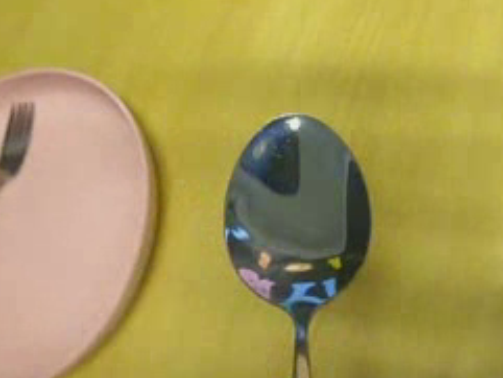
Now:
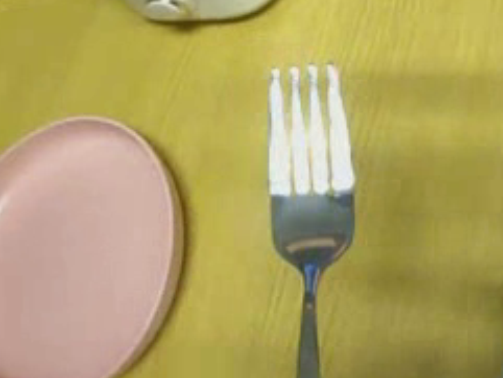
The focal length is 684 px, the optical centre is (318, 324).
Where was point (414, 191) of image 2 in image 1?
[419, 179]
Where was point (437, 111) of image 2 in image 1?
[448, 96]
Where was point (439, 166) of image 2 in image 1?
[448, 154]
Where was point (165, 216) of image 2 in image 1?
[138, 186]
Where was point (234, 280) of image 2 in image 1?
[208, 269]
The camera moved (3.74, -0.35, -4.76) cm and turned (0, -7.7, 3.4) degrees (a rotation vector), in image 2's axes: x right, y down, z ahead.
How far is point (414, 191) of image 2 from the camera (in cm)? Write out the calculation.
In image 1: (419, 179)
Lens distortion: too large to triangulate
Depth by eye ≈ 36.5 cm
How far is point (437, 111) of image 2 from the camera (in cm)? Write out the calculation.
In image 1: (448, 96)
Lens distortion: too large to triangulate
Depth by eye ≈ 37.1 cm
